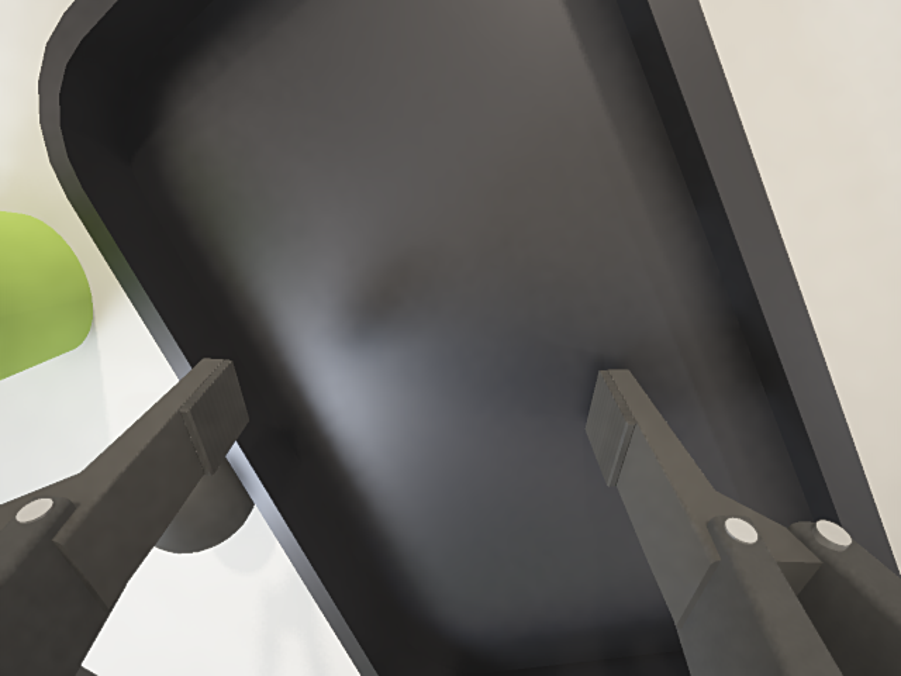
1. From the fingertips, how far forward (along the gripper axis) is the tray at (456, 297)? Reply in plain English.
I'd say 0.020 metres.
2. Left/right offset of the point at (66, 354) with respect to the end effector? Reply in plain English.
From here, 0.157 metres left.
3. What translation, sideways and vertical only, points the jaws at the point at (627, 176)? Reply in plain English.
0.055 metres right and 0.057 metres up.
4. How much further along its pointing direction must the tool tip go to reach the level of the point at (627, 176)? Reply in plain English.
Looks like 0.018 metres.
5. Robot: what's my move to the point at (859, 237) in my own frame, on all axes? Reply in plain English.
Estimate: 0.109 metres right, 0.045 metres up and 0.006 metres forward.
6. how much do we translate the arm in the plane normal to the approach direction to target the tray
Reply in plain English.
Correction is 0.011 metres right and 0.022 metres up.
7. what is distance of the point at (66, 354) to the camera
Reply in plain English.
Around 0.179 metres.
